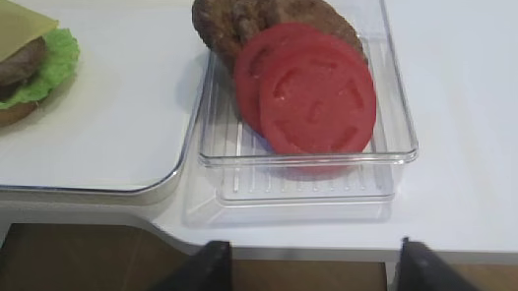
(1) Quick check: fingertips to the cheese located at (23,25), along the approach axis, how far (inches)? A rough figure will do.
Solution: 10in.
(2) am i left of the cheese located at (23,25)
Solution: No.
